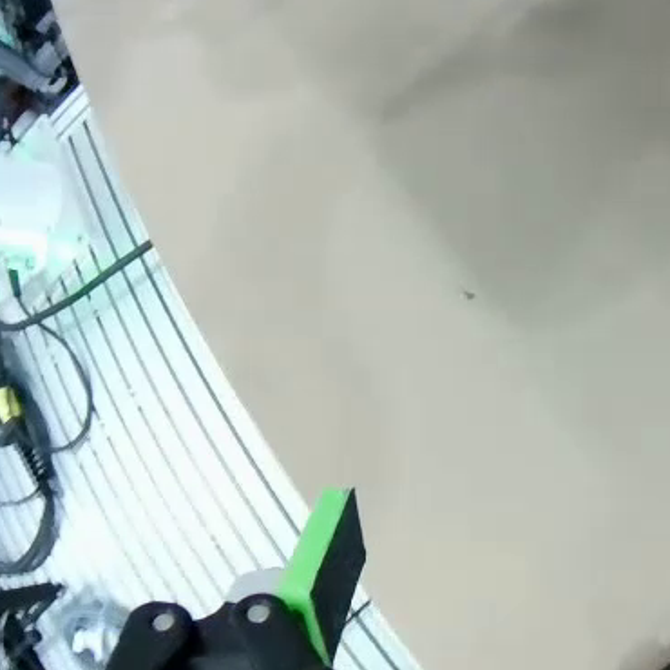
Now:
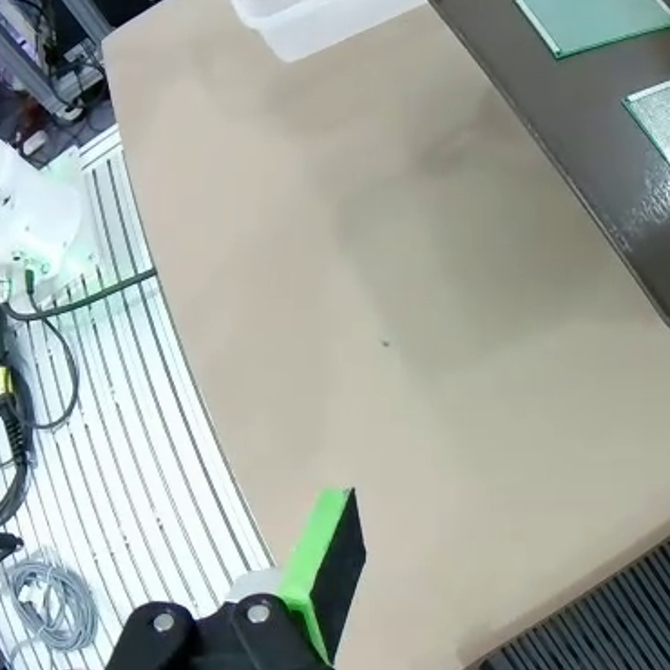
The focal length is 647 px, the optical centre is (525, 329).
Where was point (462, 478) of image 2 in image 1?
[599, 458]
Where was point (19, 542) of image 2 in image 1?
[61, 584]
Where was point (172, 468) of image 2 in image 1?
[218, 474]
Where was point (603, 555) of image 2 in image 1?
out of view
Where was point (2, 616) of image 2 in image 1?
[61, 668]
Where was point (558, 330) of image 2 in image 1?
out of view
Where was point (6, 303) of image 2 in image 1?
out of view
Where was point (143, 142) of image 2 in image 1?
[113, 92]
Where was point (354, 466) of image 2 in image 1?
[450, 460]
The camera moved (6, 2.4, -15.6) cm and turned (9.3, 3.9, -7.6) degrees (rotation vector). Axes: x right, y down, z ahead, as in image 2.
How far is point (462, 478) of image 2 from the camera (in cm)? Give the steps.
Match in image 1: (599, 458)
Lens distortion: small
Without the rotation = (599, 458) rotated by (-9.3, -3.9, 7.6) degrees = (532, 577)
Shift in y = 577 − 478 = 99 px
Pixels from centre = 577 − 329 = 248 px
Depth = (focal length × move down − pixels from centre × move ahead) ÷ shift = (647 × 2.4 − 248 × (-15.6)) ÷ 99 = (1552.8 − (-3868.8)) ÷ 99 = 5421.6 ÷ 99 = 54.8 cm
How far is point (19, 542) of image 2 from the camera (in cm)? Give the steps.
Match in image 1: (61, 584)
Lens distortion: too large to triangulate
Depth by eye ≈ 60.8 cm
